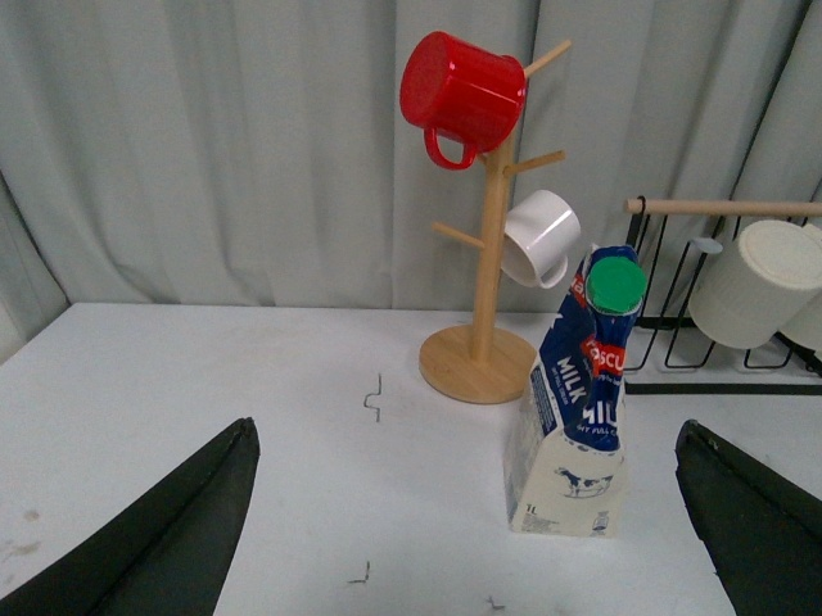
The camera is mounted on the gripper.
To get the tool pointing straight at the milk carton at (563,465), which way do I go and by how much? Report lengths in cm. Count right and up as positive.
8.5, -16.8
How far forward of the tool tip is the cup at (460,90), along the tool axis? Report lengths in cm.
30.2
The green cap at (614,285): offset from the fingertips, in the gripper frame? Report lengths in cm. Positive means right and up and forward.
10.1, -5.4, 17.0
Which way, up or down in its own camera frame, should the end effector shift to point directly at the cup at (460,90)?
up
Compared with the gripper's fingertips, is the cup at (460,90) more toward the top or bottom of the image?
top
